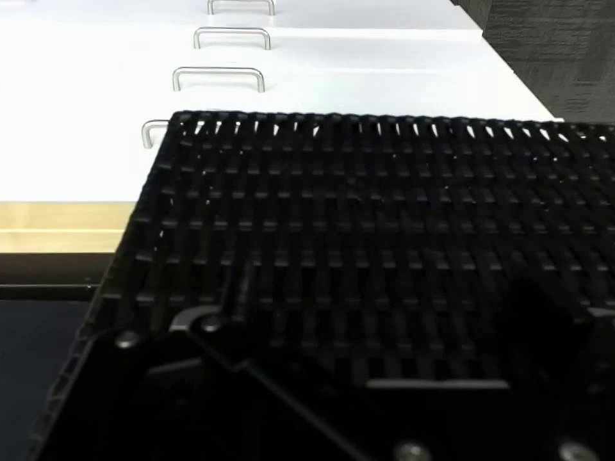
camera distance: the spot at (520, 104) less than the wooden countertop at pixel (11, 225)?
no
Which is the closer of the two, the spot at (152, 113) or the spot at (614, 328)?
spot at (614, 328)
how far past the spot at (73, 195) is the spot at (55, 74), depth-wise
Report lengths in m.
0.195
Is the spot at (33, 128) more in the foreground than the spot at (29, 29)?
yes
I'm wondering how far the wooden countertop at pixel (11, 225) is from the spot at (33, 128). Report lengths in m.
0.155
